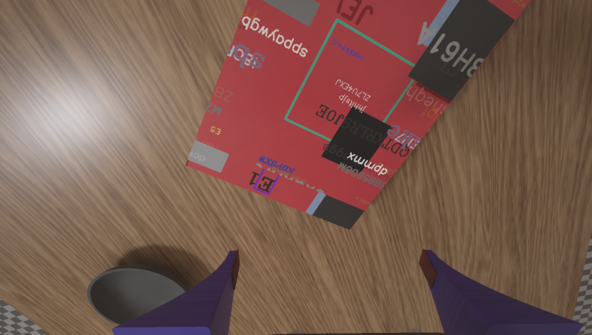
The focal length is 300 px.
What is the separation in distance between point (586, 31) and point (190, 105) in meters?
0.300

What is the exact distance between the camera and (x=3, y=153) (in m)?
0.254

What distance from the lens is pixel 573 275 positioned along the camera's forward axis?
0.353 m

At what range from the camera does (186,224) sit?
299mm

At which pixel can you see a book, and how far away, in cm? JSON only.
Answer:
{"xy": [338, 94], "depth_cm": 20.5}

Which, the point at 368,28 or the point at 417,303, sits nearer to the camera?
the point at 368,28

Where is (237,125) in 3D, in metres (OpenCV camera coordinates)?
(-0.043, -0.031, 0.215)

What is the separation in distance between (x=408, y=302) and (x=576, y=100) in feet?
0.895

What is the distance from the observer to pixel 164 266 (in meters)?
0.328

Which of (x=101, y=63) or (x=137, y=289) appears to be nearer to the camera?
(x=101, y=63)

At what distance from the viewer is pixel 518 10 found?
181mm

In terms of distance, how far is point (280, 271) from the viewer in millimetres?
338

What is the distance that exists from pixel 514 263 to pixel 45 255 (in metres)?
0.517

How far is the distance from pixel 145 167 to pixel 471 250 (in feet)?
1.138

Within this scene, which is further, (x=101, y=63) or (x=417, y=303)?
(x=417, y=303)

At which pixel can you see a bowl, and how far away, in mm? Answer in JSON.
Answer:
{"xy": [132, 291], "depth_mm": 342}

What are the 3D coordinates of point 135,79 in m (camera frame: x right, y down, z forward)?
(-0.122, -0.067, 0.225)

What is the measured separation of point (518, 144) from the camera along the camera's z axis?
262 mm

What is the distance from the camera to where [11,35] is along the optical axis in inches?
8.20
